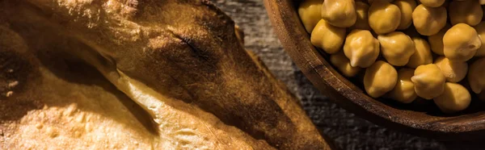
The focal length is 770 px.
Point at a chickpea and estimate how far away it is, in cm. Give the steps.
Location: (361, 48)
Edges: (355, 29), (368, 66)
Size in the image = √((368 - 355)² + (66 - 29)²) = 39 px
Physical size ≈ 1.2 cm
Distance = focal length × physical size / size in the image = 770 × 1.2 / 39 = 23.7 cm
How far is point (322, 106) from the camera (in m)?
0.282
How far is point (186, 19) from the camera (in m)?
0.229
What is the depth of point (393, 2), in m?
0.234
